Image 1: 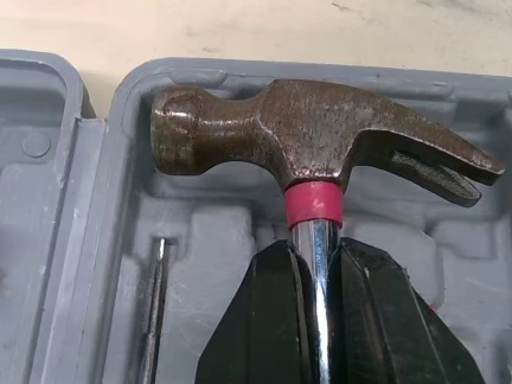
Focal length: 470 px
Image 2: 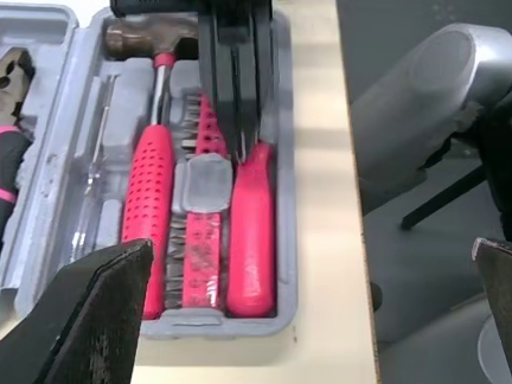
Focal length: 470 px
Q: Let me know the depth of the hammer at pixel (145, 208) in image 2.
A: 223 mm
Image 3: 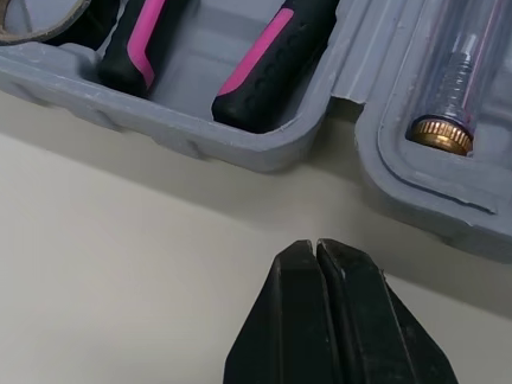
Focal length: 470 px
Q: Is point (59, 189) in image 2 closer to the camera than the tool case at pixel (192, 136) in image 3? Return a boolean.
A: false
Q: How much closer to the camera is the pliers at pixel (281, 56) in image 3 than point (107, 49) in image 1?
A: 49 mm
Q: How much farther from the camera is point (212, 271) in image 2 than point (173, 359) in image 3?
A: 107 mm
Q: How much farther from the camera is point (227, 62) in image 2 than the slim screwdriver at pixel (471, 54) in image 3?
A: 103 mm
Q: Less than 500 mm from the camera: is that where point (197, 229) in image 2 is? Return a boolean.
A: true
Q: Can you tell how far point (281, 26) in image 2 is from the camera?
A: 282 mm
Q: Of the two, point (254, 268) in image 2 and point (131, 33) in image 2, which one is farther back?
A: point (131, 33) in image 2
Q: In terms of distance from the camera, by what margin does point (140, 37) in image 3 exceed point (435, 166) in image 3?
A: 21 mm
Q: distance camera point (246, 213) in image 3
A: 112 mm
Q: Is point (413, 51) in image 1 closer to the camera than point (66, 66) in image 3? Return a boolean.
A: false
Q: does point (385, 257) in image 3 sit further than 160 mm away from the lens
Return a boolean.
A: false
